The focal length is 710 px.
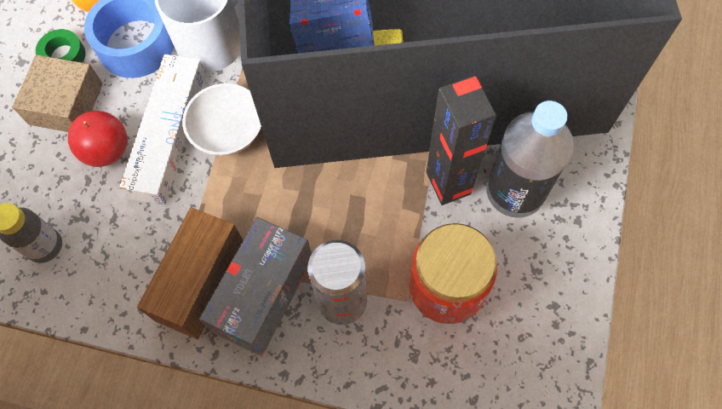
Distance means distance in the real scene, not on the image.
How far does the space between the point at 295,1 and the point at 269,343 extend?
1.308ft

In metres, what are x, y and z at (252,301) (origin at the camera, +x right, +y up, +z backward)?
(-0.109, -0.097, -0.708)

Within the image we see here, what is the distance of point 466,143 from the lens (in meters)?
0.68

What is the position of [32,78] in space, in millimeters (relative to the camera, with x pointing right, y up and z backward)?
(-389, 149, -839)

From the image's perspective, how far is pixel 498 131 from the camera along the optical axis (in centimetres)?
81.0

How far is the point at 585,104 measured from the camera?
772 mm

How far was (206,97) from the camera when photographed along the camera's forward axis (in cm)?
85.0

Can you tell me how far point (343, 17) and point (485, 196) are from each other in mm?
261

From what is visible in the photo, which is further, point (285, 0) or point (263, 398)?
point (263, 398)

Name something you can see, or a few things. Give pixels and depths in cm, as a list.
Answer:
- block (191, 272): 72.1 cm
- jar (452, 273): 68.2 cm
- box (330, 25): 80.7 cm

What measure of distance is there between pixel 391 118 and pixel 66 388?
100.5cm

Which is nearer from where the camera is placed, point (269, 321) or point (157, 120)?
point (269, 321)

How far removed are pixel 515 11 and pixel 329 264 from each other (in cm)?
45.8

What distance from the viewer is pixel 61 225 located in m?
0.82

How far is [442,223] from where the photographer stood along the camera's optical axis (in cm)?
80.7

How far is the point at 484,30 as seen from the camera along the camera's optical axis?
89.9cm

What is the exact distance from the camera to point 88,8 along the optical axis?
894 mm
